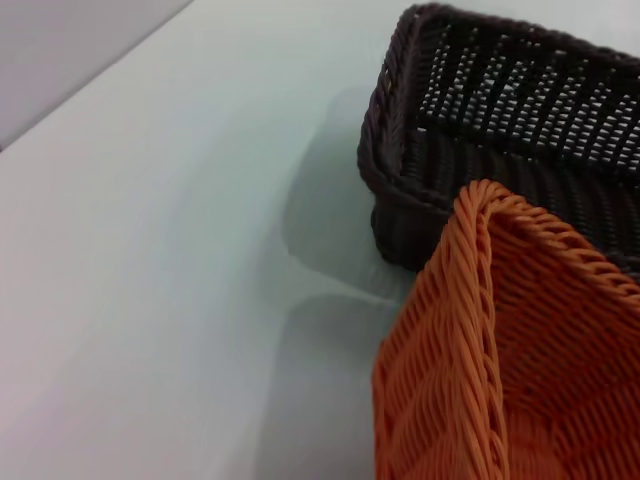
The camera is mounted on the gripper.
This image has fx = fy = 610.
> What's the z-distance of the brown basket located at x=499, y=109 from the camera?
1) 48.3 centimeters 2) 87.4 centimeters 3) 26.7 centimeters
1
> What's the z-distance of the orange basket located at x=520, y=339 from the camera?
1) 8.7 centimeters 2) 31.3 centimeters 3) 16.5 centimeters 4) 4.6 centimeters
2
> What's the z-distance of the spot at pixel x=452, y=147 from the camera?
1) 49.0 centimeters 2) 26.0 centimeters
1
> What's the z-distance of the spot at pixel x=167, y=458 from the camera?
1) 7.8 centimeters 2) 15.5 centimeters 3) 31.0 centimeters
3
